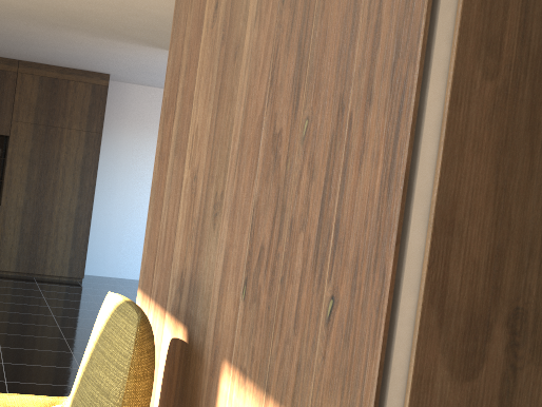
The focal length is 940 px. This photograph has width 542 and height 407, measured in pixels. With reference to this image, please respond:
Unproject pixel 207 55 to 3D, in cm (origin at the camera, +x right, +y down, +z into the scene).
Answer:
(-23, -52, 329)

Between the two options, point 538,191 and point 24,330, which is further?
point 24,330

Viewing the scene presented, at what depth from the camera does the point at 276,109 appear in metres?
2.48

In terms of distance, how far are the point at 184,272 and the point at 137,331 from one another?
0.49 metres

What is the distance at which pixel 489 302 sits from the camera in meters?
1.78

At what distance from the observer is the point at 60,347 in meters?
7.61

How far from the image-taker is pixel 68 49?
9.75 m

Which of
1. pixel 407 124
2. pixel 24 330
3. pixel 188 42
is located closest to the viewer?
pixel 407 124

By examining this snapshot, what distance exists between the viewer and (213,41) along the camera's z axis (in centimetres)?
323

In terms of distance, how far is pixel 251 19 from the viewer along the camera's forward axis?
9.21 ft

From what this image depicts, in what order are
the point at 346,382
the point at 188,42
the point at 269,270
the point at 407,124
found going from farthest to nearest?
1. the point at 188,42
2. the point at 269,270
3. the point at 346,382
4. the point at 407,124

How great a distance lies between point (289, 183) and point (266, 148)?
0.24 meters

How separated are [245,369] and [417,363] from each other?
812 millimetres

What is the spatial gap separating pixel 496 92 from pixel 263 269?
2.89 feet

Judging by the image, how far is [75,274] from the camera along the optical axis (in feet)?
38.9

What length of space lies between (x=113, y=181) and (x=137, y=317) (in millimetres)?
10186

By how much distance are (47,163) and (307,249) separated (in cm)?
998

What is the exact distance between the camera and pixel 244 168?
2.70 metres

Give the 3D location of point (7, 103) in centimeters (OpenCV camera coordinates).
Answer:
(-327, -124, 1147)

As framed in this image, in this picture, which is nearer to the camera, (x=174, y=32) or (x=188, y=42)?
(x=188, y=42)

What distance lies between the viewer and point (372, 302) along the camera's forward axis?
5.86 ft

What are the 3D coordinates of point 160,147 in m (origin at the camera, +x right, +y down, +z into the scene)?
(-0.46, -0.24, 3.88)

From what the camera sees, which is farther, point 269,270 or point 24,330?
point 24,330
